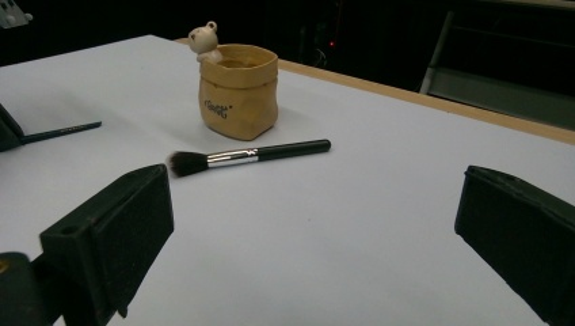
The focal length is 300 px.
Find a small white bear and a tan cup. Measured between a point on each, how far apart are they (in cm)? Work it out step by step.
Small white bear: pixel (202, 37), depth ≈ 26.6 cm
Tan cup: pixel (238, 83), depth ≈ 26.6 cm
Difference across the image ≈ 5.3 cm
Depth difference = 26.6 − 26.6 = 0.0 cm
Straight-line distance = √(difference across the image² + depth difference²) = √(5.3² + 0.0²) = 5.3 cm
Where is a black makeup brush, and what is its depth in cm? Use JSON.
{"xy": [189, 163], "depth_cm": 25.2}
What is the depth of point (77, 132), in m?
0.309
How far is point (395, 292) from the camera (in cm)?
17.5
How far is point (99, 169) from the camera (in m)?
0.263
